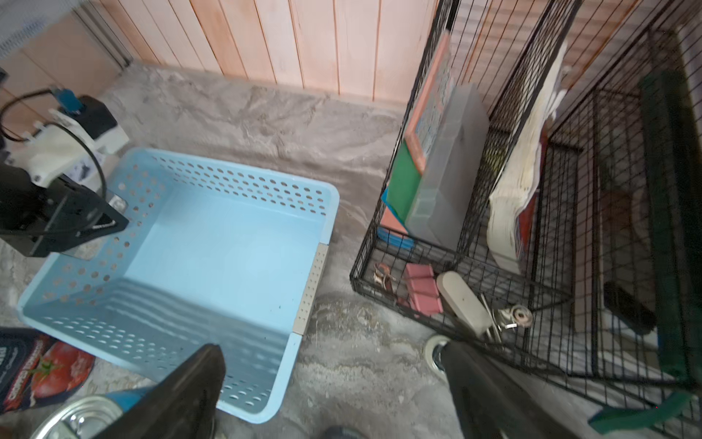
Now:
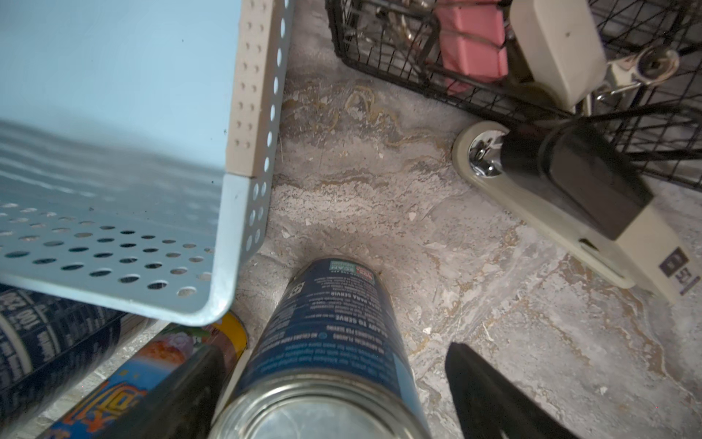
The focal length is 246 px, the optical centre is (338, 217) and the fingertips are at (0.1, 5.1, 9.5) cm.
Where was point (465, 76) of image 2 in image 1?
[419, 312]
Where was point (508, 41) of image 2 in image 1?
[440, 295]
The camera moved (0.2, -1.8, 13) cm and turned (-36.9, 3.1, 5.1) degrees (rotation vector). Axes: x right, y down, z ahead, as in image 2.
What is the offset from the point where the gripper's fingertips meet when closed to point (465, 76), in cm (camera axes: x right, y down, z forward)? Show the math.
In image 1: (419, 312)
Lens distortion: small, but non-square pixels can throw off triangulation
Estimated depth ≈ 13.0 cm
Right of the camera ≈ 6.8 cm
Down from the camera ≈ -6.9 cm
From the fingertips = (right, down, depth) - fingertips = (6.8, -6.9, 13.0) - (0.1, 5.1, 9.5) = (6.7, -12.0, 3.5) cm
Would closing now pinch that exact spot? no
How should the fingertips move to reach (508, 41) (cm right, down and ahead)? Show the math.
In image 1: (440, 295)
Lens distortion: small
With the camera's turn undone = (440, 295) rotated by (36.9, -3.1, -5.1) degrees = (426, 122)
Disparity in x = 426 - 508 = -82 px
Pixels from centre = 426 - 338 = 88 px
Depth = (focal length × move right - pixels from centre × move ahead) / disparity = (246 × 0.2 - 88 × 13) / (-82) = (49.2 - 1144) / (-82) = -1094.8 / (-82) = 13.4 cm
Right of the camera ≈ 9.4 cm
Down from the camera ≈ -9.0 cm
From the fingertips = (right, down, depth) - fingertips = (9.4, -9.0, 13.4) - (0.1, 5.1, 9.5) = (9.3, -14.1, 3.9) cm
Would closing now pinch that exact spot? no
